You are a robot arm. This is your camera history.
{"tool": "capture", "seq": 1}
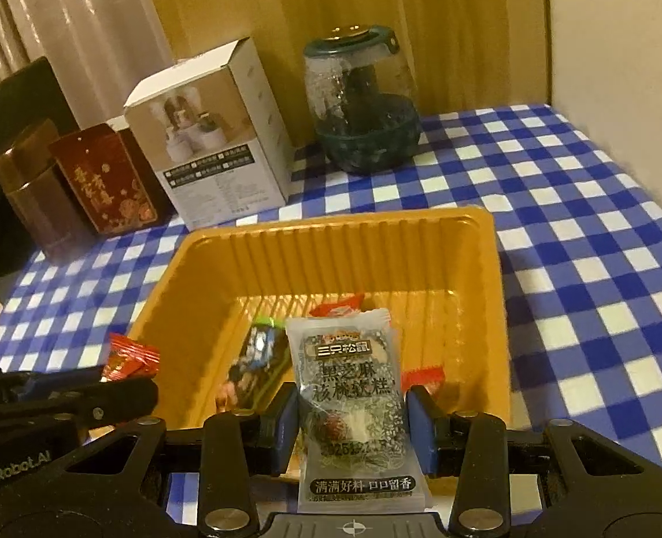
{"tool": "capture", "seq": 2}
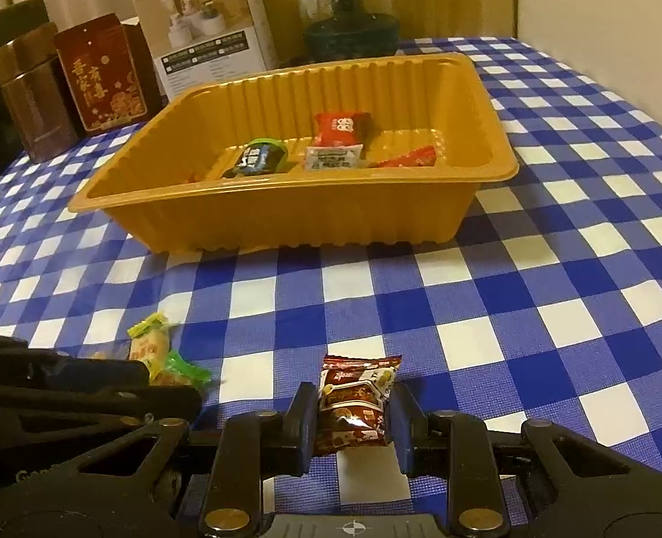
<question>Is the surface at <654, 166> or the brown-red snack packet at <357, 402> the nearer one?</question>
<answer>The brown-red snack packet at <357, 402></answer>
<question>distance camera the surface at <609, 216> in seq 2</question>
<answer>~247 mm</answer>
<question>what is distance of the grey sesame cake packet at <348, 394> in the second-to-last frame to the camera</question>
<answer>~134 mm</answer>
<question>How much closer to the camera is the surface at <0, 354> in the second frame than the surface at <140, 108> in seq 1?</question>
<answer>274 mm</answer>
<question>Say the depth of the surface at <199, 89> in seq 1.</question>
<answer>~399 mm</answer>
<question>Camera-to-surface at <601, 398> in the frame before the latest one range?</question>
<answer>~241 mm</answer>
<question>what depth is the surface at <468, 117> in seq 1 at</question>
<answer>~561 mm</answer>
